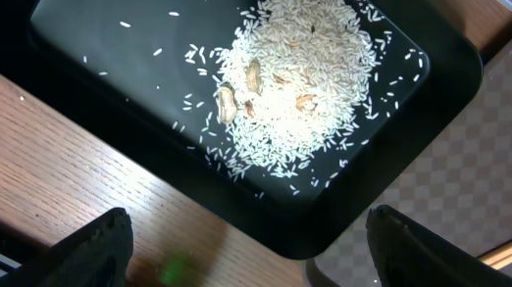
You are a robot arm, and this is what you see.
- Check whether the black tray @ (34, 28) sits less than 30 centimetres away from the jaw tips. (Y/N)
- Y
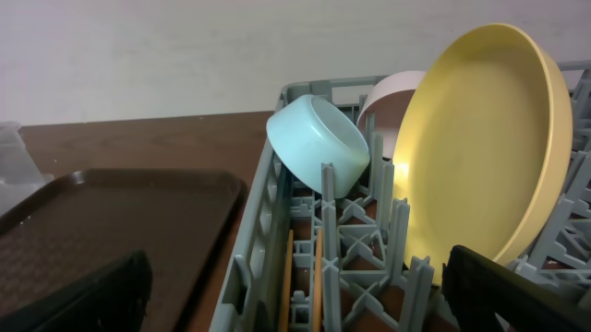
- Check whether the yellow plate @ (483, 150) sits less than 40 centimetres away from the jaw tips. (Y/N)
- Y
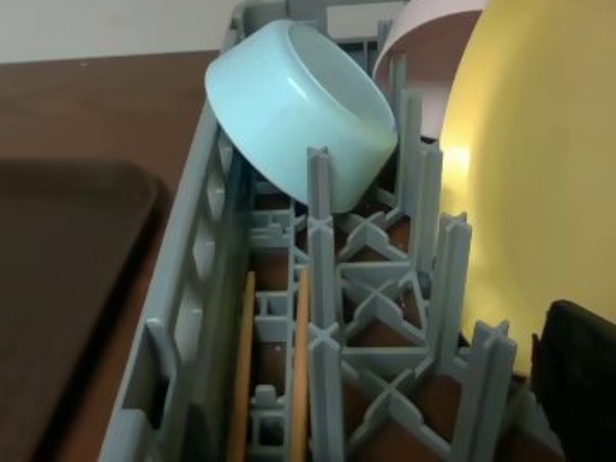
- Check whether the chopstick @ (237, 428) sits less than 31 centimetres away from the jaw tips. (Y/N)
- Y
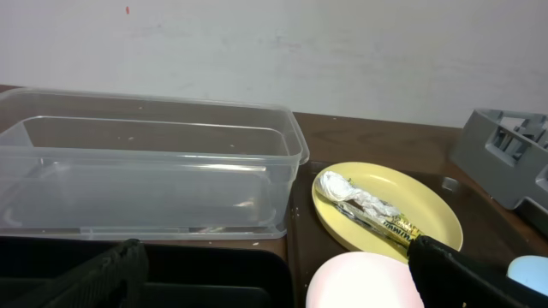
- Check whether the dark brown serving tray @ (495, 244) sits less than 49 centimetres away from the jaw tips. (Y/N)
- Y
